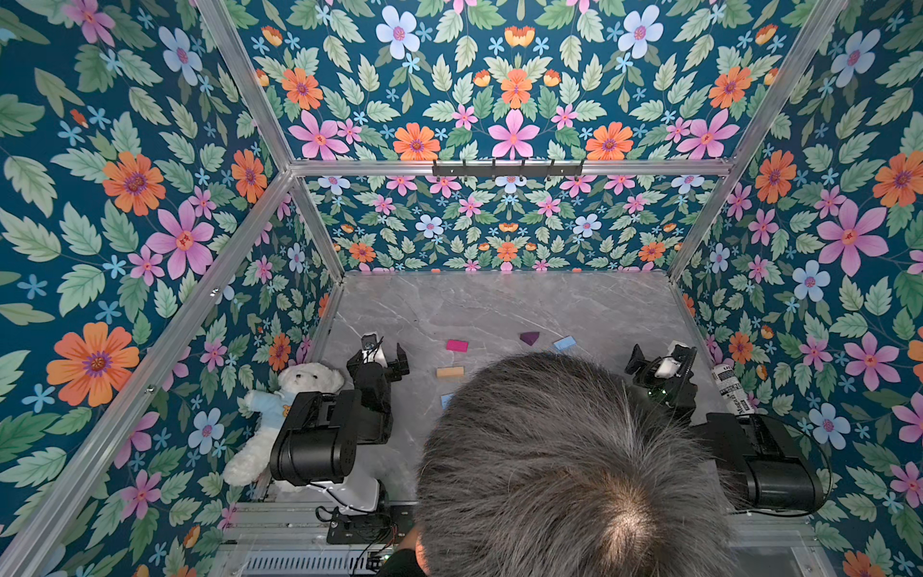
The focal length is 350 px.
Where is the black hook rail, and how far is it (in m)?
(493, 170), 0.925 m
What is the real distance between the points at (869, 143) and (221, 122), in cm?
125.3
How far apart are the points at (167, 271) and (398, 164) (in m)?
0.57
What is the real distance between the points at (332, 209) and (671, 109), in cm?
95.7
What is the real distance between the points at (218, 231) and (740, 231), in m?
1.26
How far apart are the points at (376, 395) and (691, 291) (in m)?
1.05
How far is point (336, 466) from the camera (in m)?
0.46
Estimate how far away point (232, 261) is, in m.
0.73
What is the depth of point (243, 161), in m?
0.81
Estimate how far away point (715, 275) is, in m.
1.06
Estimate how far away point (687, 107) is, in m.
0.84
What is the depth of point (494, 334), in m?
1.07
